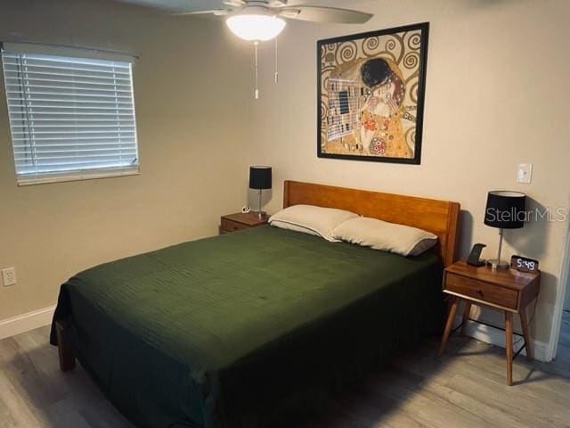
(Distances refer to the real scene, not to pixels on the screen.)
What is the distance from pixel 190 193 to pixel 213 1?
1578 mm

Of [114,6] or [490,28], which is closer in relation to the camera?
[490,28]

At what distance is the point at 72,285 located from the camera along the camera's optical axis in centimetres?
235

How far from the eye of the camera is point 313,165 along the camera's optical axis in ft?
12.1

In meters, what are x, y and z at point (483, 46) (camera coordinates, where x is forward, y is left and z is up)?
(2.63, -1.23, 1.04)

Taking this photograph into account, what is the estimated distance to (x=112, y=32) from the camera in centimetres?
311

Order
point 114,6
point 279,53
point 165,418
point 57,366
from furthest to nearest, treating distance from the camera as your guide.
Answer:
1. point 279,53
2. point 114,6
3. point 57,366
4. point 165,418

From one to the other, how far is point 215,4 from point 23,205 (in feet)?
6.50

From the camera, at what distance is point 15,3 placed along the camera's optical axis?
8.80 feet

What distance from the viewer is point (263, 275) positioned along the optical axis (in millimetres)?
2375

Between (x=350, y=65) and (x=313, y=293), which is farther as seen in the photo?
(x=350, y=65)

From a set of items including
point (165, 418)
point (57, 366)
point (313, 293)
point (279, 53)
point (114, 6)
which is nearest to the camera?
point (165, 418)

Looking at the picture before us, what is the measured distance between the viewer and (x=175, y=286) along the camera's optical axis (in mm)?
2209

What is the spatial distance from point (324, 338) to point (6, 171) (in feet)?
7.65

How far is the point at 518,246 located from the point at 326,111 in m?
1.74

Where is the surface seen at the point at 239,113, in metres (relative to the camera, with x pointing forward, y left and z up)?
(4.07, 0.44, 0.96)

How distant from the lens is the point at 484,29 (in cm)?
261

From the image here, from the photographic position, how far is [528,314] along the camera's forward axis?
106 inches

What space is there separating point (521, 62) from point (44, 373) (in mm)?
3376

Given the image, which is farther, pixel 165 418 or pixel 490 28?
pixel 490 28

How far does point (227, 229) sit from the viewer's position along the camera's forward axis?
3.94 metres

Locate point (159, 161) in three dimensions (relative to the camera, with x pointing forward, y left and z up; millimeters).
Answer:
(3549, 1049, 437)

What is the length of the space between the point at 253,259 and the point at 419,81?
166 centimetres
